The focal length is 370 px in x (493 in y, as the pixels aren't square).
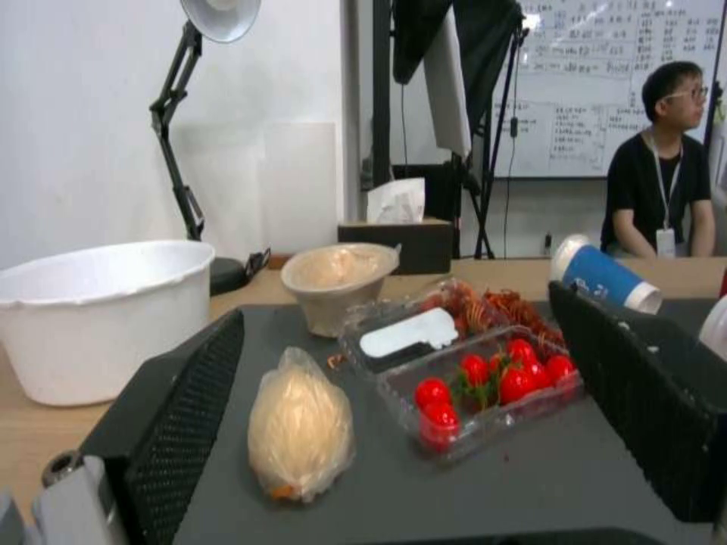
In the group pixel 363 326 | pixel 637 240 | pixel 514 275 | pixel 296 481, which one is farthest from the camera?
pixel 637 240

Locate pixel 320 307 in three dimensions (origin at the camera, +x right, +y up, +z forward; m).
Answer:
(-0.050, -0.029, 0.457)

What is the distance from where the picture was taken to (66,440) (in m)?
0.330

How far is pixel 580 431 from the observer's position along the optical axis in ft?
1.054

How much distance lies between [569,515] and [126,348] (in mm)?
401

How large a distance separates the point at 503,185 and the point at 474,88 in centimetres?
155.0

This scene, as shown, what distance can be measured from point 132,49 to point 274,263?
0.457 m

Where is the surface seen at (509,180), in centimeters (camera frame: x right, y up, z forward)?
(101.0, 49.0, 252.1)

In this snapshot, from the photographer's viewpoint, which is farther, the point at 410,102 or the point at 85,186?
the point at 410,102

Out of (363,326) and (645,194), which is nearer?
(363,326)

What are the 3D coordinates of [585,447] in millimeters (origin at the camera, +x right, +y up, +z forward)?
(186, -107, 304)

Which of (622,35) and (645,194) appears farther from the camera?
(622,35)

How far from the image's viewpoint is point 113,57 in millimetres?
787

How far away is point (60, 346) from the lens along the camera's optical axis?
344 millimetres

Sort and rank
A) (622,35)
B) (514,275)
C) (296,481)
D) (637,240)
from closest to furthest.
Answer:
(296,481) < (514,275) < (637,240) < (622,35)

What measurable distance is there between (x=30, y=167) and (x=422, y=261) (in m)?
0.896

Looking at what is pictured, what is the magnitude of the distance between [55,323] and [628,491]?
485mm

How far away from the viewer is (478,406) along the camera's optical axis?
346mm

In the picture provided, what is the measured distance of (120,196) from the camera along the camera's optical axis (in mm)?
842

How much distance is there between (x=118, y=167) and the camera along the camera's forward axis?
83.0 cm

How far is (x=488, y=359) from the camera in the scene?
406 mm

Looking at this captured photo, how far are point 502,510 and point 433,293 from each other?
25.6 centimetres

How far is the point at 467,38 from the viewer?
4.124ft
